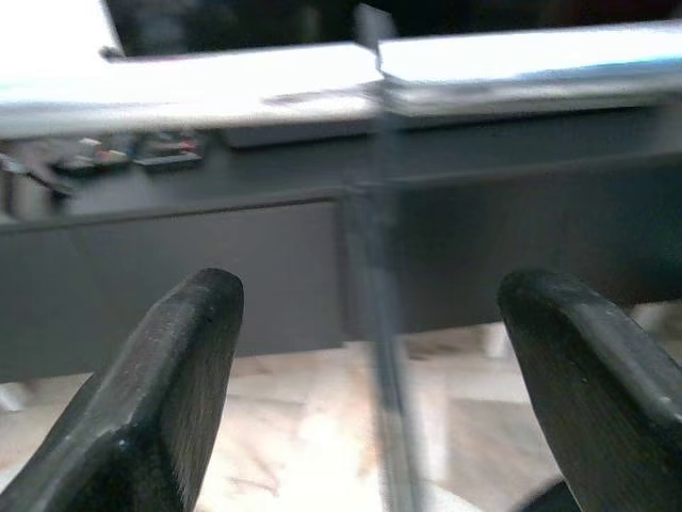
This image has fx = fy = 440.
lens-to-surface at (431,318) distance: 76.4 cm
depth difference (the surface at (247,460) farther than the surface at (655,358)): 77.4 cm
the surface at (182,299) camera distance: 7.6 cm
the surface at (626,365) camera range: 6.1 cm
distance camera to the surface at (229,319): 8.8 cm
